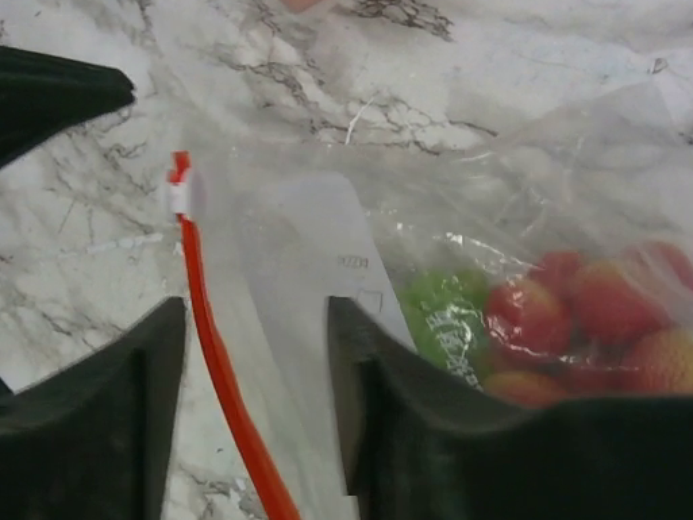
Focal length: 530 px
Operator: If the gripper were to line up with the fake food near (576, 319), would it shift left or right? Format: JSON
Robot: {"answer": "right"}
Operator: Determine the axial distance between the fingertips and the fake food near (576, 319). Measure in cm. Format: JSON
Robot: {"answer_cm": 5.5}
